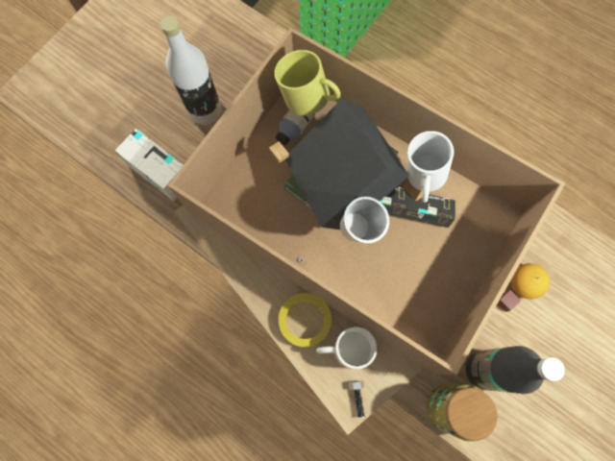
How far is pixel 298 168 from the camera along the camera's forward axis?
1.016 metres

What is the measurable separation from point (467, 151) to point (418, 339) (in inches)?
15.19

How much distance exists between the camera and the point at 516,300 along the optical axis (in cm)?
102.0

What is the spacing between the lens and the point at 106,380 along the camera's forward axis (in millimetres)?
1910

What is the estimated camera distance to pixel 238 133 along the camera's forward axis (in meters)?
1.082

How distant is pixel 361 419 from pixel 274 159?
56.5 centimetres

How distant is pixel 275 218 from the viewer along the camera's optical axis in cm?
109.7

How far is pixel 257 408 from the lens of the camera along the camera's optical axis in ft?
6.162

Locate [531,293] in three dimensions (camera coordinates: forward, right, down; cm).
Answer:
(100.0, 43.4, 12.2)

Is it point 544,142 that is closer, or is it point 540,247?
point 540,247

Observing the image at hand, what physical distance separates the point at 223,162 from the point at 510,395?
2.436 feet

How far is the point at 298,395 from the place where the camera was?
1.889 metres

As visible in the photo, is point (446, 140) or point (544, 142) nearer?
point (446, 140)

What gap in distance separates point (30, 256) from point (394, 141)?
159.5 cm

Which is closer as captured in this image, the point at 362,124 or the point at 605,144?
the point at 362,124

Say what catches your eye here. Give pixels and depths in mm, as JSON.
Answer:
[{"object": "jar", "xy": [462, 411], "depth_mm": 851}]

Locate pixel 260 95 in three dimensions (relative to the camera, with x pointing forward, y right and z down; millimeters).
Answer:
(1070, -97, -280)

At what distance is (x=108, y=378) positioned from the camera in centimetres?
191.1
